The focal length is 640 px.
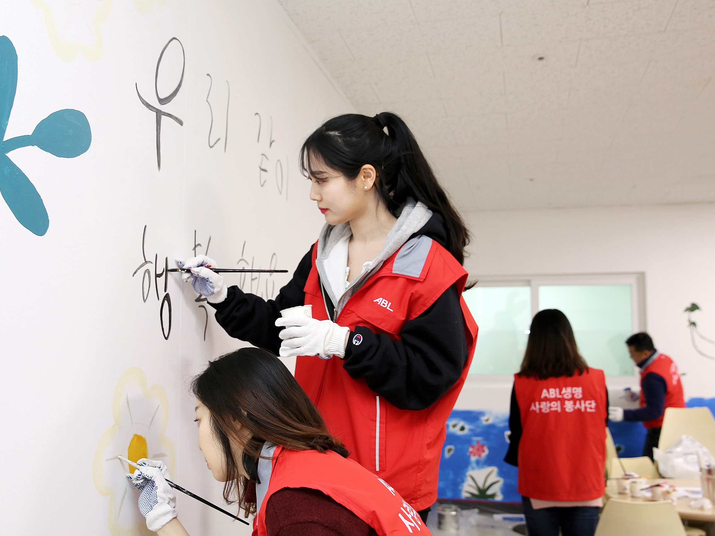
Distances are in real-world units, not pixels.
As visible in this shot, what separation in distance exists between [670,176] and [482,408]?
2.51 meters

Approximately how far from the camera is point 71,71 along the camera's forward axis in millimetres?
1062

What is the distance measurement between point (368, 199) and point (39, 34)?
77 centimetres

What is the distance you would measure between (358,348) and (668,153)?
153 inches

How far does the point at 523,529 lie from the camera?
5093mm

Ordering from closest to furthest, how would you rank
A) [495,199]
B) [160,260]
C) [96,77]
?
[96,77], [160,260], [495,199]

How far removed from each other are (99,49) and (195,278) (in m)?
0.52

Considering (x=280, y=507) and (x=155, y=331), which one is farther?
(x=155, y=331)

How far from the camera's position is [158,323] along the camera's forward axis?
53.0 inches

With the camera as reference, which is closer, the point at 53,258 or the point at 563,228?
the point at 53,258

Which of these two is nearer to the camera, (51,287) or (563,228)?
(51,287)

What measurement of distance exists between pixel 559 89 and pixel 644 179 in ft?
7.07

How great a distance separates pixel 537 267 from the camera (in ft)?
20.1

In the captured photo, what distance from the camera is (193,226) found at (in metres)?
1.50

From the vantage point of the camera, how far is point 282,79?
7.53 ft

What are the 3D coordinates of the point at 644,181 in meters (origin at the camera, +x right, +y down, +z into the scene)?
(2.24, -0.67, 5.15)

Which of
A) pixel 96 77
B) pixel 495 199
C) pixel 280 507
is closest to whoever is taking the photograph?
pixel 280 507

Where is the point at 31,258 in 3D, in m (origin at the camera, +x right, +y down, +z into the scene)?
(-0.50, -0.01, 0.95)

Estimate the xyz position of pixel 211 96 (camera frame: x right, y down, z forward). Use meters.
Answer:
(-0.38, -0.44, 1.63)

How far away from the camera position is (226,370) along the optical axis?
1.10 meters

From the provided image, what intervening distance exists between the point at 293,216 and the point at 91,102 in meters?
1.28

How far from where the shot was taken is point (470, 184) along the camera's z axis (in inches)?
203

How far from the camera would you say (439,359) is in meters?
1.32
